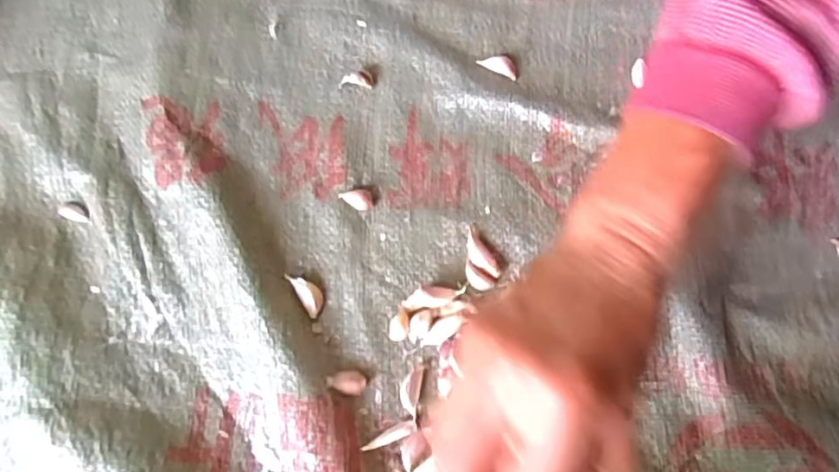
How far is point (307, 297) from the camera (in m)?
0.365
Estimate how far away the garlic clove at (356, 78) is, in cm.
40.5
